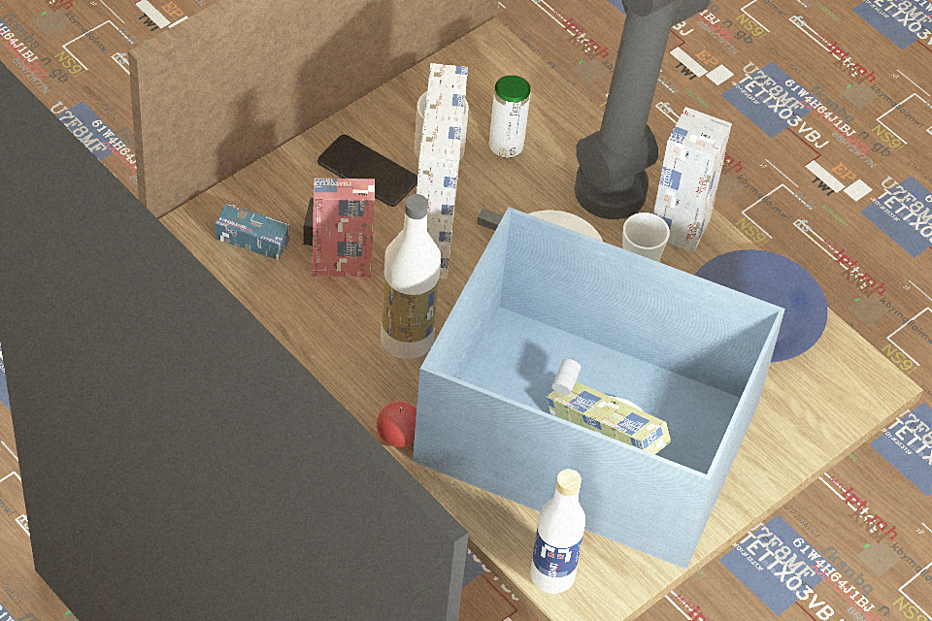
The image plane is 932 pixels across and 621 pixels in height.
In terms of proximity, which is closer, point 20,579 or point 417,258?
point 417,258

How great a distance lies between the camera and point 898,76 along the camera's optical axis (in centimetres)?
482.3

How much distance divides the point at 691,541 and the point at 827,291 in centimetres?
136.0

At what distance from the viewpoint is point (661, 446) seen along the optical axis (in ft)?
10.729

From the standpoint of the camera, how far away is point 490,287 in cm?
340.5

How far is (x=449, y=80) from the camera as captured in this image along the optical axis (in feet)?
11.231

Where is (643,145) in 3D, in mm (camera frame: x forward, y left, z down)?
(3560, -257, -240)

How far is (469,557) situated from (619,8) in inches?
51.81

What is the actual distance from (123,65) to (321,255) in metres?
1.356

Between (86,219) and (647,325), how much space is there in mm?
840

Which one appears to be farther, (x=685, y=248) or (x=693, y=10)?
(x=685, y=248)

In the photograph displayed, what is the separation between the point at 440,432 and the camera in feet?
10.735

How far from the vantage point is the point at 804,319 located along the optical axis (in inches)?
139.04

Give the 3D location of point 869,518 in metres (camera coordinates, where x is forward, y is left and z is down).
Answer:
(4.199, -0.689, 0.356)

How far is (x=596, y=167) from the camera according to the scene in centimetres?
356.6

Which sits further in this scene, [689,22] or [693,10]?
[689,22]

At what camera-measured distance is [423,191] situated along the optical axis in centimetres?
339.3

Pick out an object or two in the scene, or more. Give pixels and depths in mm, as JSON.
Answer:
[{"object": "phone", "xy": [368, 165], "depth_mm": 3655}, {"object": "block", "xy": [489, 219], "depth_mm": 3597}]
